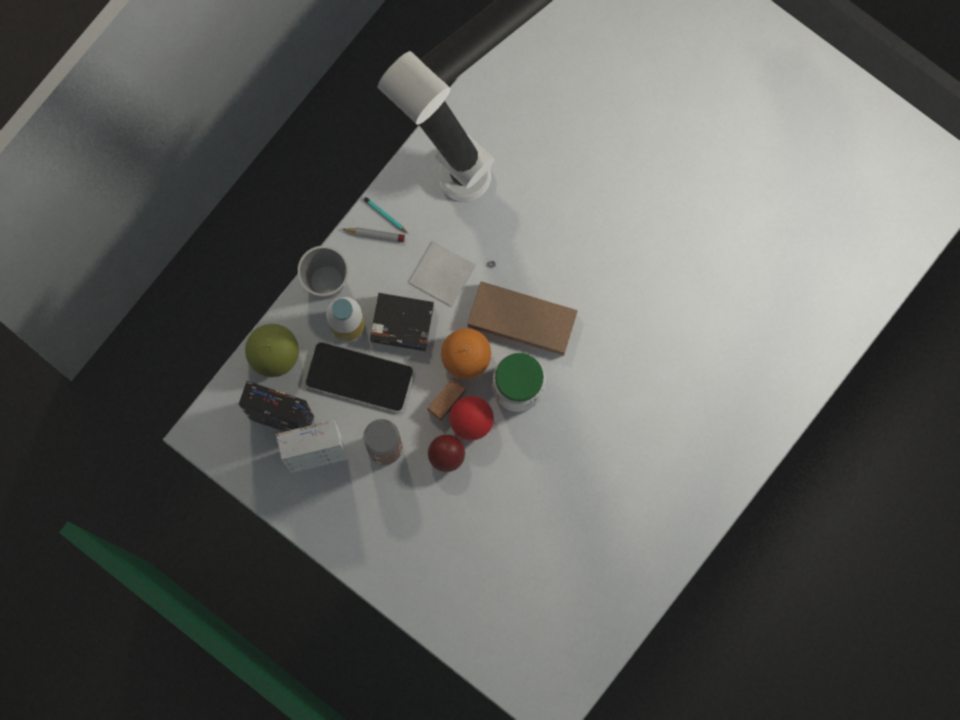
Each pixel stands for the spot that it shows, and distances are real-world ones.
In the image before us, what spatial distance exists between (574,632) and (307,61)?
4.193 feet

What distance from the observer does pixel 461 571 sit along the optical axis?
3355 millimetres

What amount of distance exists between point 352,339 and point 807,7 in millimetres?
857

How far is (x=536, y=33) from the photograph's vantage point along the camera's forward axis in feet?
11.449

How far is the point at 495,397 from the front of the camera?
3389mm

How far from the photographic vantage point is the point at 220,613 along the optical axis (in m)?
4.073

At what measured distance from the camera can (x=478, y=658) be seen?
3.335 m

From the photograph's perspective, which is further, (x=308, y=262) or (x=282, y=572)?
(x=282, y=572)

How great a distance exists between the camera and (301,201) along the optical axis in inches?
165.22

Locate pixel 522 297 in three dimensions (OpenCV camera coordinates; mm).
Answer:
(64, -95, 3395)

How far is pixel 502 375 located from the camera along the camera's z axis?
3300mm

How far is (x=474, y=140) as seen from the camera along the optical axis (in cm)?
334.2

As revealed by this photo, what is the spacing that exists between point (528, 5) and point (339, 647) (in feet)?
5.219

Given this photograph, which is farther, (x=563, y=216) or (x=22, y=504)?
(x=22, y=504)

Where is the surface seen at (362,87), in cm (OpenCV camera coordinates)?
(-22.2, -51.4, 423.2)

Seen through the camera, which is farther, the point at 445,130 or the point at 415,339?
the point at 415,339

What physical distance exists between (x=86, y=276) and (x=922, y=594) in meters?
1.602

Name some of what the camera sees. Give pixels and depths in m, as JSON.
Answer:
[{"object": "box", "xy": [522, 318], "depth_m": 3.389}, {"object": "can", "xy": [382, 441], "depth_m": 3.251}]
